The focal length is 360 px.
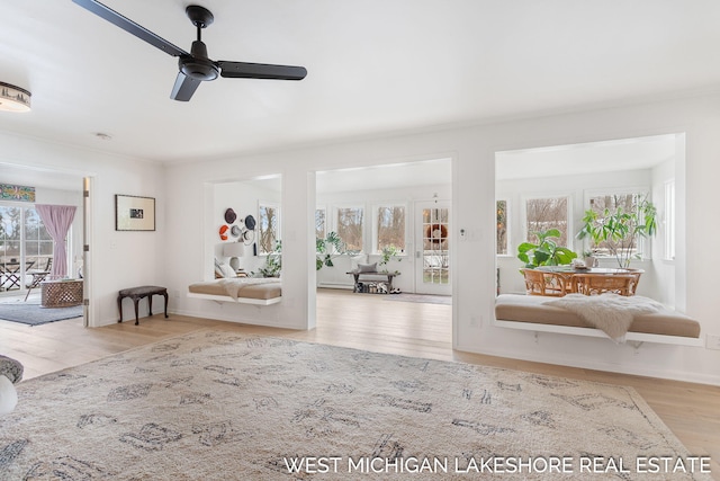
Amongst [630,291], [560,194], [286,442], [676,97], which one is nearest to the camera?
[286,442]

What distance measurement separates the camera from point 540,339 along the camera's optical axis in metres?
3.46

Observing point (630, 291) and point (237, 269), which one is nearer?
point (630, 291)

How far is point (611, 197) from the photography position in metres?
6.48

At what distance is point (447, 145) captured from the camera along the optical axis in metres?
3.84

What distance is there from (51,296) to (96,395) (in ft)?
16.1

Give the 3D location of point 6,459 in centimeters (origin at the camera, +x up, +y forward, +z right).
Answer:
(-116, 191, -189)

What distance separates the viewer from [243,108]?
3301 mm

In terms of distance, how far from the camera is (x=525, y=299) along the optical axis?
11.6ft

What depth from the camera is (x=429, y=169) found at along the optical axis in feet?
21.8

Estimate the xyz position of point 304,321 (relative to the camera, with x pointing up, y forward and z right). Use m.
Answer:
(-1.05, 4.66, -0.72)

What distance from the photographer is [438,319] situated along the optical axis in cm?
524

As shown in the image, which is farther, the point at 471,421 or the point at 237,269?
the point at 237,269

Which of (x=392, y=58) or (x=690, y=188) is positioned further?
(x=690, y=188)

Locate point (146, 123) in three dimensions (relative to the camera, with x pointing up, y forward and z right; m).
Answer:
(1.22, 3.75, -2.23)

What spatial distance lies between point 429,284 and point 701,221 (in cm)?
516

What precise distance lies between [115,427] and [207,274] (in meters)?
3.37

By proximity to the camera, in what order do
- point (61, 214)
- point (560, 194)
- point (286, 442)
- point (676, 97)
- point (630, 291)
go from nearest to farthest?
point (286, 442) → point (676, 97) → point (630, 291) → point (560, 194) → point (61, 214)

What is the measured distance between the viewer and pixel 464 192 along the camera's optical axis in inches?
148

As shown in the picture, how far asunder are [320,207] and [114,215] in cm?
470

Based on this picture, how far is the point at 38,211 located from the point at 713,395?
11.3 metres

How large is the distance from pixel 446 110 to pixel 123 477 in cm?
349

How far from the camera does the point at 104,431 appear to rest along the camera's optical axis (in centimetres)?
218
